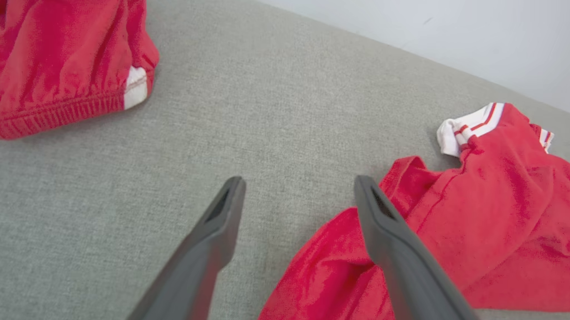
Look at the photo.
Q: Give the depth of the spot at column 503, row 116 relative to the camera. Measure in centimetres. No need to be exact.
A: about 23 centimetres
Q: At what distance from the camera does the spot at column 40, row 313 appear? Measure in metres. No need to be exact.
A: about 0.13 metres
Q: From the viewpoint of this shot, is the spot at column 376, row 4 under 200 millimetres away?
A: nope
